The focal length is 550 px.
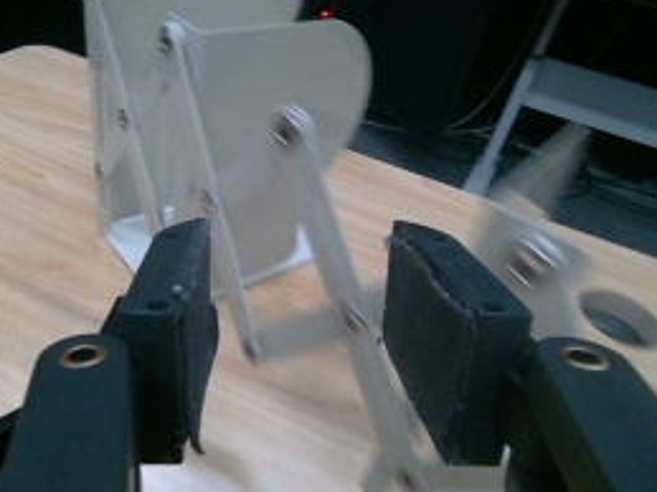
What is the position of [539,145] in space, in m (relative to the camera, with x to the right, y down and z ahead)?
(0.709, -0.343, 1.994)

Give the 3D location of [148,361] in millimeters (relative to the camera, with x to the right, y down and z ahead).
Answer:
(-24, 15, 71)

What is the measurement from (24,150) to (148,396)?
14.44 inches

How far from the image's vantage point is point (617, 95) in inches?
64.98

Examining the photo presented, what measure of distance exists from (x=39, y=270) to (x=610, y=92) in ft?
5.622

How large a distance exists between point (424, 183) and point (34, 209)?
28.6 cm

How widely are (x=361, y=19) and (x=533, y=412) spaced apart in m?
1.797

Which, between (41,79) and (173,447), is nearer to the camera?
(173,447)

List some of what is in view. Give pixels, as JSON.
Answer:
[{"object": "thin link bar", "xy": [323, 249]}]

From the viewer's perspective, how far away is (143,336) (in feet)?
0.230

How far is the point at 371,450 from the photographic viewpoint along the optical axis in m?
0.252

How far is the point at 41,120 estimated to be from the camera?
40.6cm

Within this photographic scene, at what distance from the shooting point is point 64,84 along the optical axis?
1.496 feet

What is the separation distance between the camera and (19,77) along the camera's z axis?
453 millimetres

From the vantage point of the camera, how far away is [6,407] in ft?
0.736

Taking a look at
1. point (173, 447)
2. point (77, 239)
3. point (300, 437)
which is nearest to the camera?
point (173, 447)

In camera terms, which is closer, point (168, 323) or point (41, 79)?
point (168, 323)

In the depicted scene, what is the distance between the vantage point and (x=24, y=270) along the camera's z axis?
28.6cm
